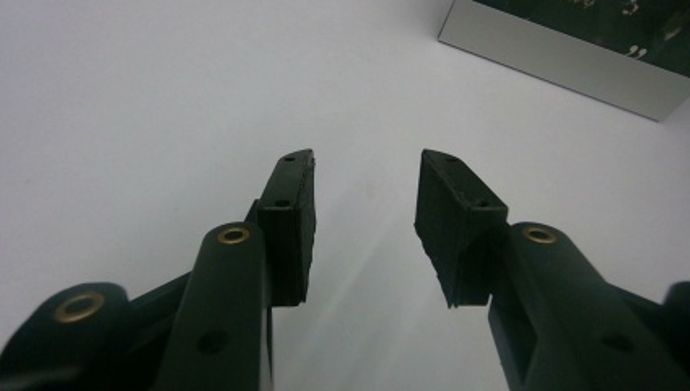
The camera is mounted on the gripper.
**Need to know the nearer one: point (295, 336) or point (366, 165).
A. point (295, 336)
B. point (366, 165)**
A

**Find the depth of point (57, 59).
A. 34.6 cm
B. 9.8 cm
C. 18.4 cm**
C

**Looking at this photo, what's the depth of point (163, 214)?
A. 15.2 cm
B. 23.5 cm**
A

